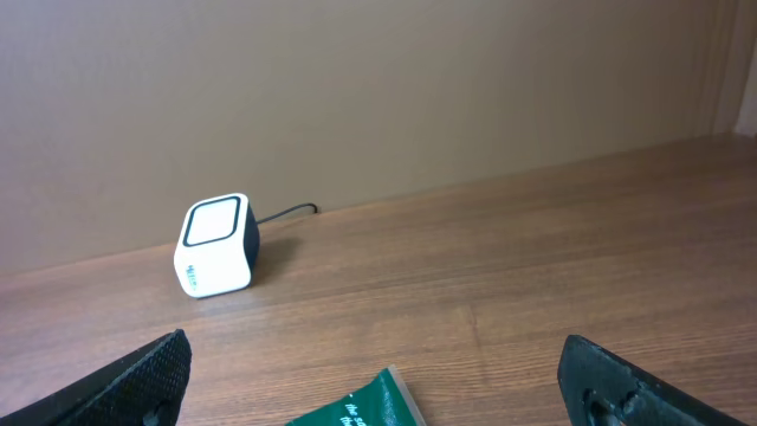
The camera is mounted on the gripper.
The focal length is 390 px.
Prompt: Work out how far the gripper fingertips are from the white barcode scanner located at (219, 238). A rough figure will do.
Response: It measures 17 inches.

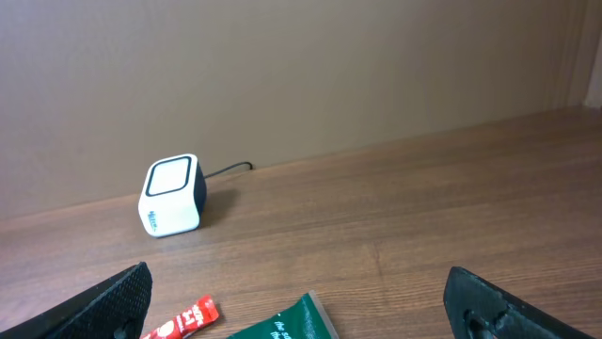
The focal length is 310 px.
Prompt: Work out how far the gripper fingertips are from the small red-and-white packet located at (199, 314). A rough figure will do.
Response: It measures 10 inches.

